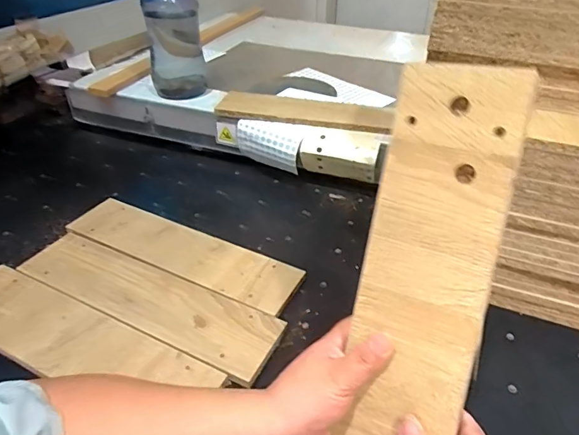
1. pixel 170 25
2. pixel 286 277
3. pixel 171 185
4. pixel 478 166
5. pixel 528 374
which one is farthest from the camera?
pixel 170 25

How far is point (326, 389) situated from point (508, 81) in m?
0.251

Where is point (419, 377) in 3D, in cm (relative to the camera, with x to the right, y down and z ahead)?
(9.5, 11.7, 32.4)

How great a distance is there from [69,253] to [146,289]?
0.135 meters

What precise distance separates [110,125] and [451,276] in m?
0.783

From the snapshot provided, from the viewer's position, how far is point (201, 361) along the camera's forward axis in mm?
502

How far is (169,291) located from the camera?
23.13 inches

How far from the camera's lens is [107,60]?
3.290 ft

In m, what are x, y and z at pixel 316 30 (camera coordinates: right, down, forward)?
(0.079, -0.547, 1.251)

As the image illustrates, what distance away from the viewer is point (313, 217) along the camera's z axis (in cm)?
73.6

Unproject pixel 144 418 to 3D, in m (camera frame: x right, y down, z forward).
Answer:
(-0.108, 0.149, 0.340)

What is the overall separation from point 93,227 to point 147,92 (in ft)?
1.023

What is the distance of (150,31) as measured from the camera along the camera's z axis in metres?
0.910

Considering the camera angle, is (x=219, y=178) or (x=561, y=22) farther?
(x=219, y=178)

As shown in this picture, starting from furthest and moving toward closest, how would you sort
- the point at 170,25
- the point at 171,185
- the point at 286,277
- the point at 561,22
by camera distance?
the point at 170,25
the point at 171,185
the point at 286,277
the point at 561,22

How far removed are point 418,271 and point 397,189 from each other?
0.208 feet

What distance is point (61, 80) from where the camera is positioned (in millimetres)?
1042

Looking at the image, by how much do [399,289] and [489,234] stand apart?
76mm

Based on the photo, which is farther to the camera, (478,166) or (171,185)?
(171,185)

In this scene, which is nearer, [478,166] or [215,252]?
[478,166]

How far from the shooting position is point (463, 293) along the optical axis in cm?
30.7

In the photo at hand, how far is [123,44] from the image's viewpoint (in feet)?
3.213

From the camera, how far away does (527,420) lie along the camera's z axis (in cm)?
46.7
